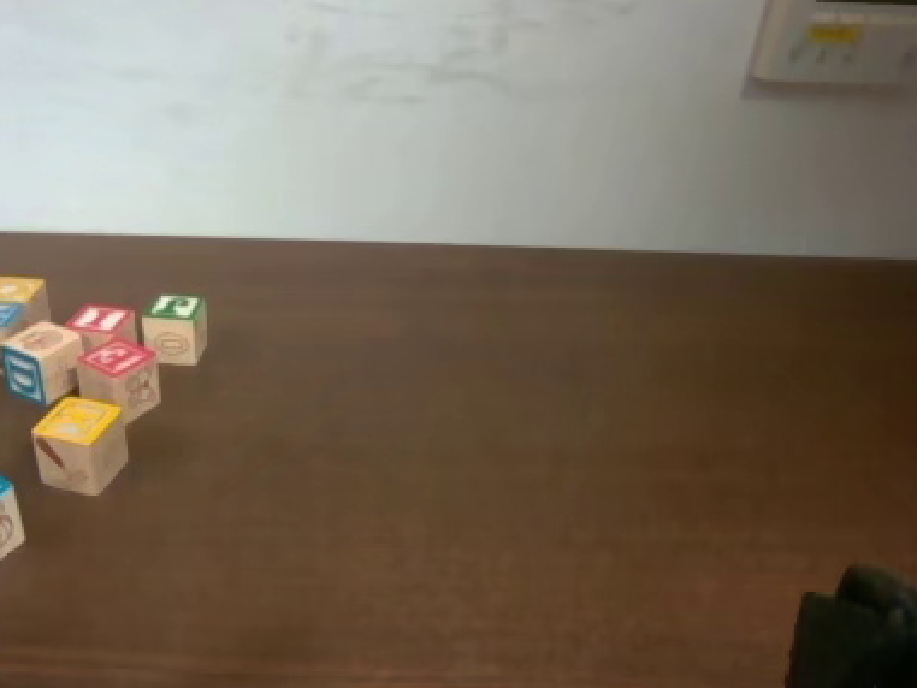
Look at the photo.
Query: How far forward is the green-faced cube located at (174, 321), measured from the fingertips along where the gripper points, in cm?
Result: 33.3 cm
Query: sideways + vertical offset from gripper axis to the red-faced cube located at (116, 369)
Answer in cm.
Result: left by 11.8 cm, then down by 11.1 cm
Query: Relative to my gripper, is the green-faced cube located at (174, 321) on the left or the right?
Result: left
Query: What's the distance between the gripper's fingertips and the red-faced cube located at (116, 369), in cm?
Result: 32.3 cm
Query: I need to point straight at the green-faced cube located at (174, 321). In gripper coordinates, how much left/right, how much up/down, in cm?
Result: left by 10.0 cm, then down by 10.8 cm
